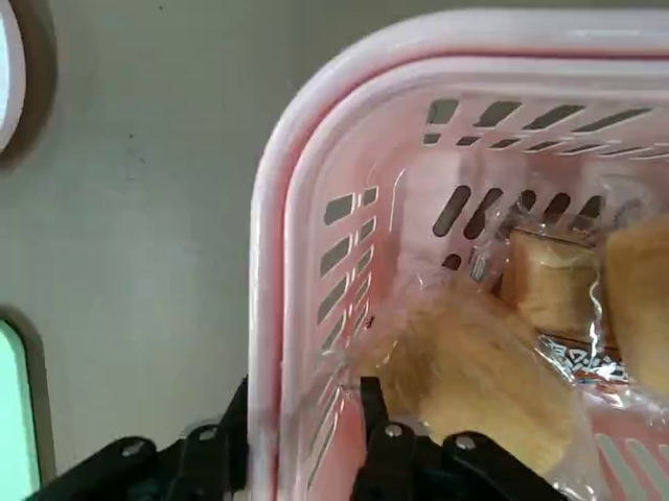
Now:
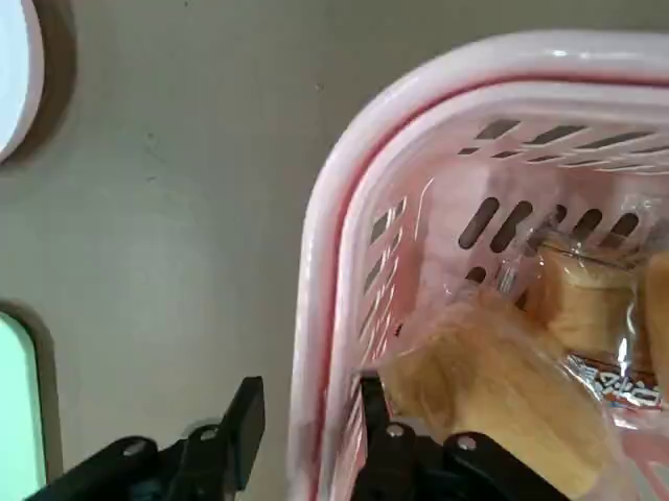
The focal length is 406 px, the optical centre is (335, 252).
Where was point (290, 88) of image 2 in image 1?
[264, 85]
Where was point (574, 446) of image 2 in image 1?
[536, 416]
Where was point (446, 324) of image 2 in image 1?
[416, 306]
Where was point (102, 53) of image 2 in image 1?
[82, 58]
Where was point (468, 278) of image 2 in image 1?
[444, 265]
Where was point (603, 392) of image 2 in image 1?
[573, 369]
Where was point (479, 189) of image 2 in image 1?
[450, 178]
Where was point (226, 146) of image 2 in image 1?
[205, 144]
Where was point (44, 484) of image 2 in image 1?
[38, 487]
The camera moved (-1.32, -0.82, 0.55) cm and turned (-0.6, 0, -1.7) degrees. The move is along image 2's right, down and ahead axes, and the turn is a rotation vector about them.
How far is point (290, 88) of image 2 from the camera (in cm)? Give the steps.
Match in image 1: (264, 85)
Lens distortion: small
With the camera's turn undone = (264, 85) rotated by (0.6, 0, 1.7) degrees = (269, 78)
Parallax in x = 269 - 290 = -21 px
Pixels from centre = 269 - 335 = -66 px
Depth = (focal length × move right - pixels from centre × move ahead) / parallax = (406 × (-1.32) - (-66) × 0.55) / (-21) = (-535.92 - (-36.3)) / (-21) = -499.62 / (-21) = 23.8 cm
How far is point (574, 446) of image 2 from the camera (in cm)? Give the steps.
Match in image 1: (536, 416)
Lens distortion: small
With the camera's turn undone = (536, 416) rotated by (0.6, 0, 1.7) degrees = (530, 417)
Parallax in x = 530 - 574 = -44 px
Pixels from centre = 530 - 335 = 195 px
Depth = (focal length × move right - pixels from centre × move ahead) / parallax = (406 × (-1.32) - 195 × 0.55) / (-44) = (-535.92 - 107.25) / (-44) = -643.17 / (-44) = 14.6 cm
